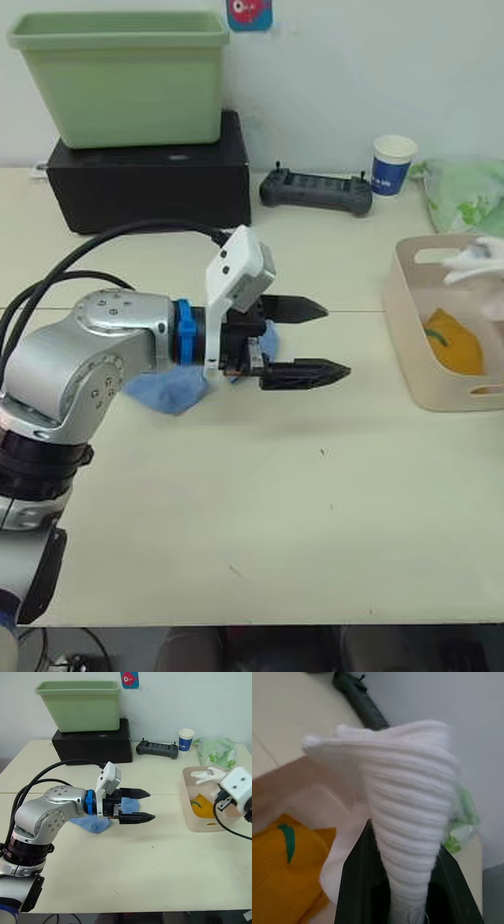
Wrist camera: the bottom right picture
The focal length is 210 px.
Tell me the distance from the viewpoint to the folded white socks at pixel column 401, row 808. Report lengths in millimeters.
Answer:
57 mm.
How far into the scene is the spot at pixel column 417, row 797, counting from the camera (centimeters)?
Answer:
5.6 cm.
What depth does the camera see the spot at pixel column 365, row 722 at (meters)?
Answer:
0.497 m.
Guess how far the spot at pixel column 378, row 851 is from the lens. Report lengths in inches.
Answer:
2.5 in.
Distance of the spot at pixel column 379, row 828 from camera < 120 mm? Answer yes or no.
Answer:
Yes.
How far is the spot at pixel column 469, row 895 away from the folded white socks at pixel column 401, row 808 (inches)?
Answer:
1.2 in.
